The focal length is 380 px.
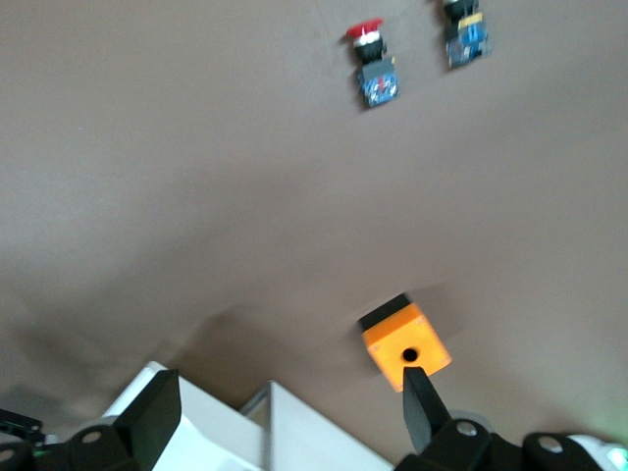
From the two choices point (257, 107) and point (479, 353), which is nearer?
point (257, 107)

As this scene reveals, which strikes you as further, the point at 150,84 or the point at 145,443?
the point at 150,84

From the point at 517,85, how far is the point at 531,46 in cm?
4.1

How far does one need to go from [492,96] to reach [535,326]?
0.32 metres

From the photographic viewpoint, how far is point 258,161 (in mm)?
421

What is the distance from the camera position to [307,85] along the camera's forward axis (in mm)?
402

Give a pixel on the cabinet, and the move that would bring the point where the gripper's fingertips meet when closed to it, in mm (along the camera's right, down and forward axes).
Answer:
(245,432), offset (-67, 154, 250)

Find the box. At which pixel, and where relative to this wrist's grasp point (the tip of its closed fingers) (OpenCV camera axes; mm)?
(404, 342), offset (113, 63, 274)

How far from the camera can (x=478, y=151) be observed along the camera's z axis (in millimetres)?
441

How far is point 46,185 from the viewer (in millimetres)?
407

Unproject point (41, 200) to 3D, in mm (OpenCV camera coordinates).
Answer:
(-300, -40, 411)

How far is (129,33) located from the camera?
372 millimetres

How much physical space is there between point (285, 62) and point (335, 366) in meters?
0.38

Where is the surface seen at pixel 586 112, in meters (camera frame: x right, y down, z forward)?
(0.315, -0.146, 0.439)

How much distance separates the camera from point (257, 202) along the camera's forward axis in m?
0.43

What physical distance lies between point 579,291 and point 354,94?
1.329 feet

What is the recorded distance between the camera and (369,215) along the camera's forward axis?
0.45m

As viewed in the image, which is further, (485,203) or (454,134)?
(485,203)

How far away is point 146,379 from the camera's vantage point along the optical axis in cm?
38.0
